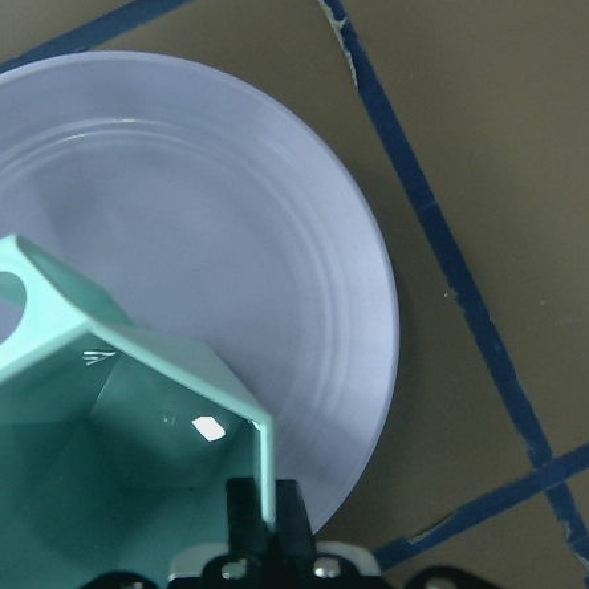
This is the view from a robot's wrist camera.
L/R of the plate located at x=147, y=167 w.r.t. gripper:
left
EE vertical move in image to aim at the plate:
up
the plate forward separation from fingertips along the gripper's axis (cm):
8.8
